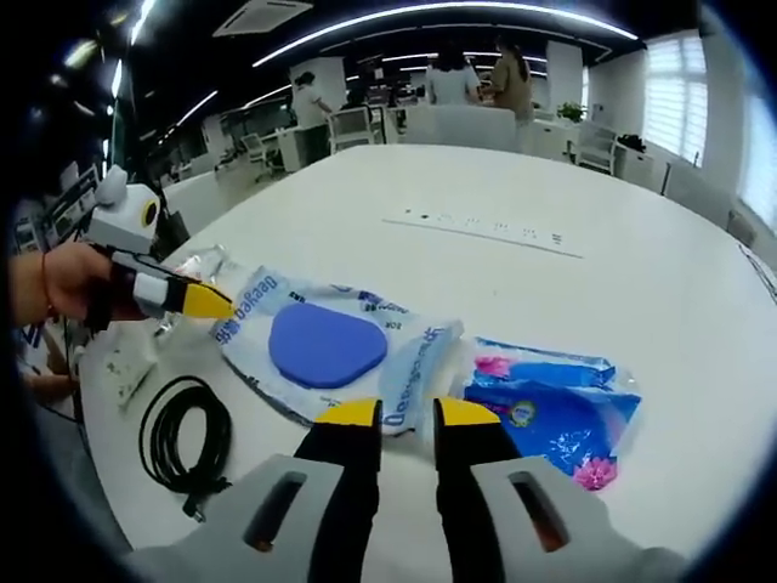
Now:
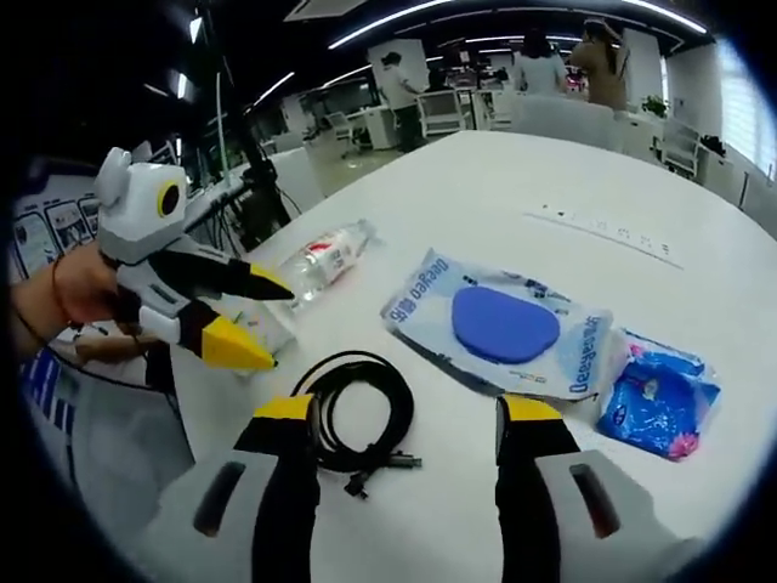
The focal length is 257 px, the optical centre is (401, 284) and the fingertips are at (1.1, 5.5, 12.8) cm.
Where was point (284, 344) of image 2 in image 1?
[147, 373]
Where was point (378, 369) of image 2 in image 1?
[203, 394]
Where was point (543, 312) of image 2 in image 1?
[369, 327]
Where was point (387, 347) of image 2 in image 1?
[215, 371]
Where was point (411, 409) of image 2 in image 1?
[228, 435]
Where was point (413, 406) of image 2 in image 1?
[231, 432]
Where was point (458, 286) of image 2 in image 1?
[283, 303]
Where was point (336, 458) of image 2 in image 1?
[180, 480]
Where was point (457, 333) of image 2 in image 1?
[272, 355]
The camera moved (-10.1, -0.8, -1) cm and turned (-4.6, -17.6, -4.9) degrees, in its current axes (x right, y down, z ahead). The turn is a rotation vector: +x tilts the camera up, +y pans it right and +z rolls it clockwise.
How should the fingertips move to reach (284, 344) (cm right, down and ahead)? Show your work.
Match in image 1: (147, 373)
Lens distortion: too large to triangulate
Estimated depth: about 27.8 cm
Right of the camera: about -13.9 cm
Down from the camera: about 7.1 cm
Offset = (right, down, depth) - fingertips = (-13.9, 7.1, 27.8) - (1.1, 5.5, 12.8) = (-15.0, 1.6, 15.0) cm
Would the fingertips close on that exact spot? no
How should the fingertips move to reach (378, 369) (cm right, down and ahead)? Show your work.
Match in image 1: (203, 394)
Lens distortion: too large to triangulate
Estimated depth: about 22.2 cm
Right of the camera: about -2.1 cm
Down from the camera: about 7.7 cm
Offset = (right, down, depth) - fingertips = (-2.1, 7.7, 22.2) - (1.1, 5.5, 12.8) = (-3.2, 2.2, 9.4) cm
Would the fingertips close on that exact spot? no
